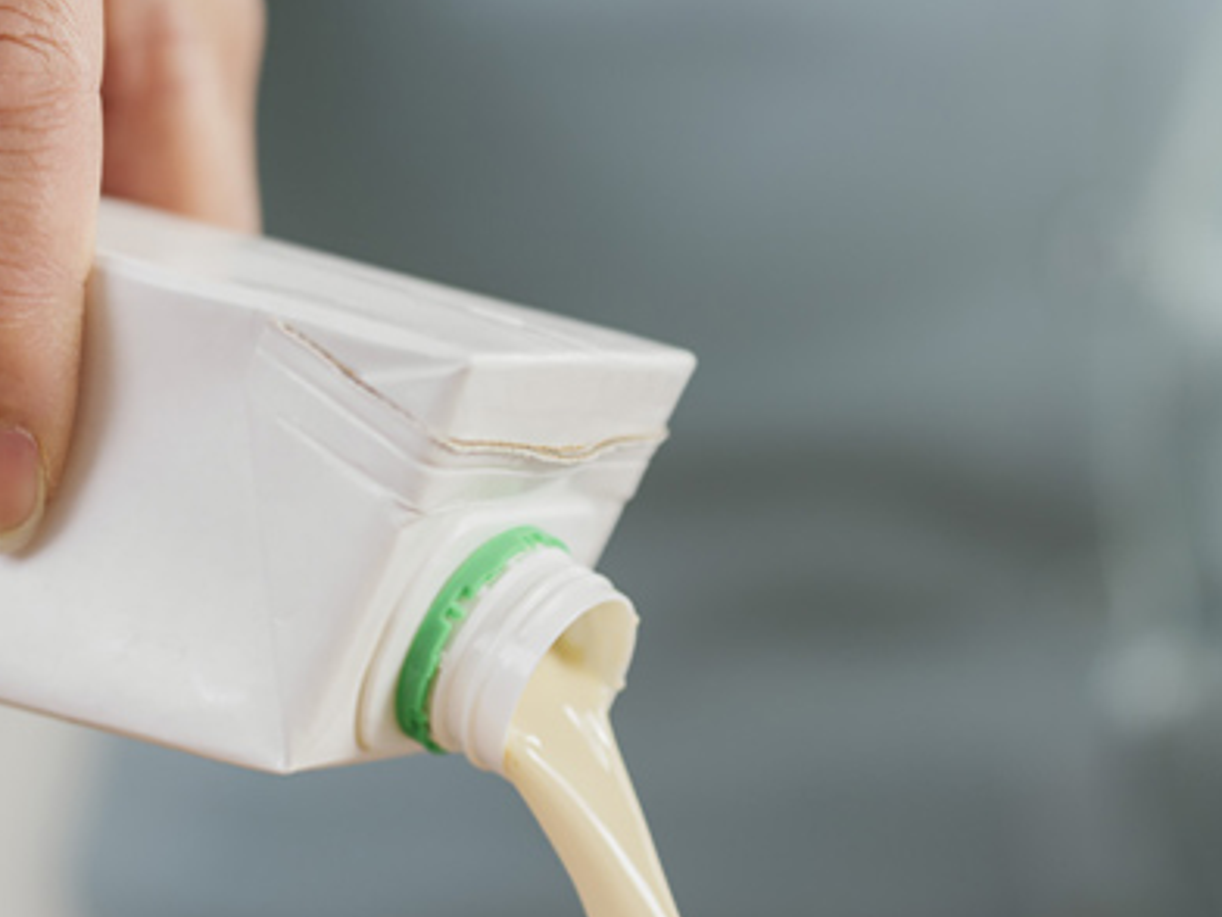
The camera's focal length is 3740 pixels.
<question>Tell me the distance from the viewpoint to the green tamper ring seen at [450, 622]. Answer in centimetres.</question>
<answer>37.3</answer>
